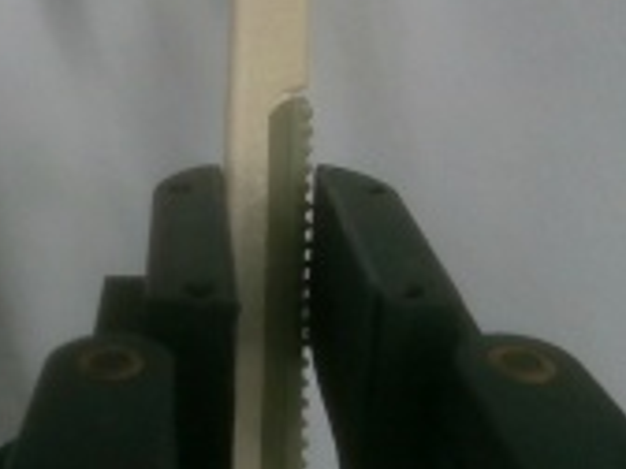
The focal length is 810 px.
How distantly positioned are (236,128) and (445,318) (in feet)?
0.110

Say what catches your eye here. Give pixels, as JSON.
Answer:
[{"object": "hanger", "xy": [262, 35]}]

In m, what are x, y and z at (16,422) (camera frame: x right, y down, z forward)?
(-0.055, 0.035, 0.146)

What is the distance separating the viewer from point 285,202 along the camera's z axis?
9.2 cm

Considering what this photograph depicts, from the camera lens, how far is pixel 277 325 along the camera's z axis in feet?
0.298

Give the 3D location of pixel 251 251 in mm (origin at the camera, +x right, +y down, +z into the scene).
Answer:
(-7, 2, 91)

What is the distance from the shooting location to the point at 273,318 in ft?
0.298

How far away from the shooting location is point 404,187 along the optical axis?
0.504ft

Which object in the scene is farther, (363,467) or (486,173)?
(486,173)

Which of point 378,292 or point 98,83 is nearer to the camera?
point 378,292

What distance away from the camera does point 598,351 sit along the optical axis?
16.5cm

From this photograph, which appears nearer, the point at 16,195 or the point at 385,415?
the point at 385,415

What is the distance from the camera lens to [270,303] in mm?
91

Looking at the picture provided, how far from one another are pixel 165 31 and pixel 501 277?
0.077 m

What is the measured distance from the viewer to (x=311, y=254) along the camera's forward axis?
0.304ft

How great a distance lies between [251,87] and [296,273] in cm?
2.2

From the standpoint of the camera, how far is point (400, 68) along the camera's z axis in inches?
5.92
